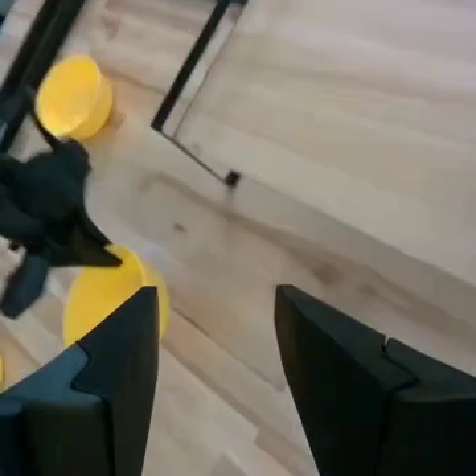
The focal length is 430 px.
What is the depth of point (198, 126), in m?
0.348
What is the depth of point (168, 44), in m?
0.582
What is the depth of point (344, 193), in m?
0.280
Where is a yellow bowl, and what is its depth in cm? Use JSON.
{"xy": [74, 98], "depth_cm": 60.0}
